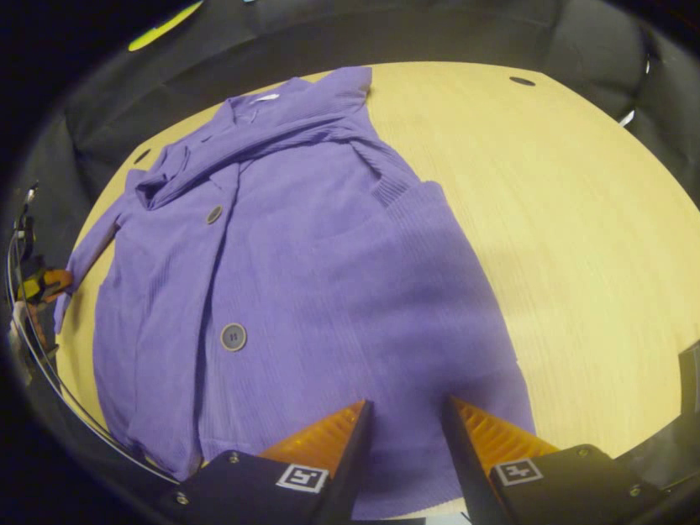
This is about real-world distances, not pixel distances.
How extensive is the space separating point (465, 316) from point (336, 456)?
0.098 metres

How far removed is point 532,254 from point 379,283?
10.4 centimetres

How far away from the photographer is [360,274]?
0.524 ft

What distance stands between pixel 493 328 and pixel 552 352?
4.4cm

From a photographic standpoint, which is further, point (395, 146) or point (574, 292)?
point (395, 146)

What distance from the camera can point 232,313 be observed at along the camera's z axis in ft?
0.559

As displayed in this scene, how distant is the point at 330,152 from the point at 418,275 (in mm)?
174

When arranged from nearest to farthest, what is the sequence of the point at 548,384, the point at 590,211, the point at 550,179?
the point at 548,384
the point at 590,211
the point at 550,179

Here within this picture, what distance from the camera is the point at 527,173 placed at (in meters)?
0.186

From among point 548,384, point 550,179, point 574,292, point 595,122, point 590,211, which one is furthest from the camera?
point 595,122

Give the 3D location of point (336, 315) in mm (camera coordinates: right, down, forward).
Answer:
(-8, 34, 152)

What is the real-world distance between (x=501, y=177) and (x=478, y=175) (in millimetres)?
20

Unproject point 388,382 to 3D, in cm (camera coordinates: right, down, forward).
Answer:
(1.8, 7.0, 12.4)

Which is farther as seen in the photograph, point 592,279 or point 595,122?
point 595,122

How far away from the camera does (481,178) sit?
7.52 inches

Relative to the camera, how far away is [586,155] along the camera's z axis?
0.190 metres

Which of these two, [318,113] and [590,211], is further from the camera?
[318,113]

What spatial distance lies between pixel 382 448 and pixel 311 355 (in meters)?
0.070

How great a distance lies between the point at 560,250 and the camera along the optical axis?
143 mm

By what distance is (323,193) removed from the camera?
8.26 inches

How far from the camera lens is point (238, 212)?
0.728ft

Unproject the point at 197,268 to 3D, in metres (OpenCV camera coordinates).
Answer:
(-0.129, 0.003, 0.198)

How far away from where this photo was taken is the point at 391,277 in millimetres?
151
